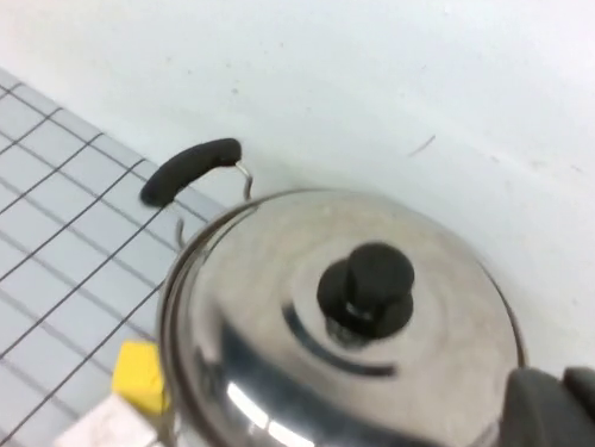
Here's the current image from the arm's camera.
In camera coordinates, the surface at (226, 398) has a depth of 39.3 cm.
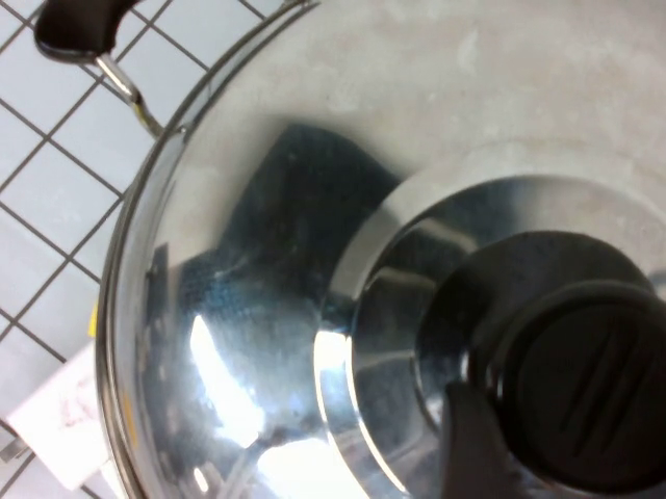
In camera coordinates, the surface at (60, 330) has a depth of 31.0 cm.
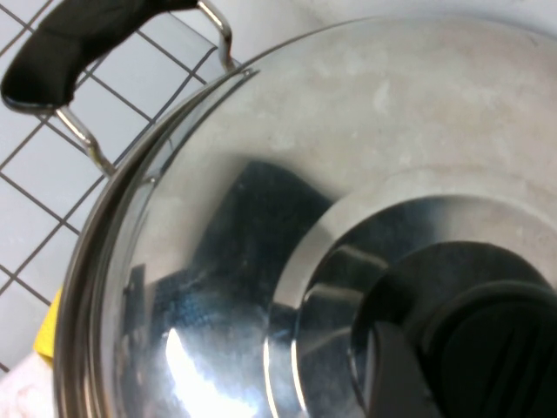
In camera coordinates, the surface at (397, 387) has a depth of 8.7 cm.
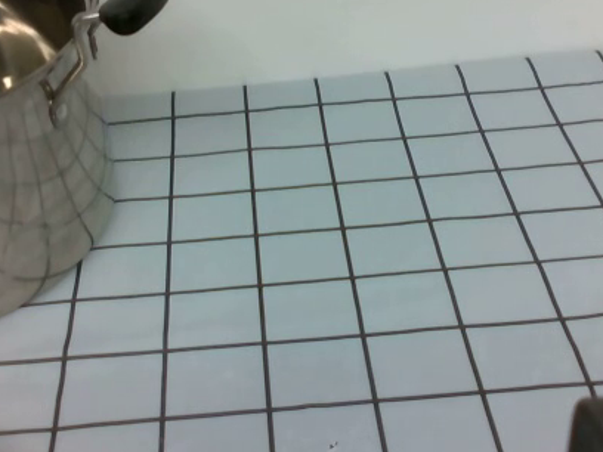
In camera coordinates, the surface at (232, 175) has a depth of 53.5 cm.
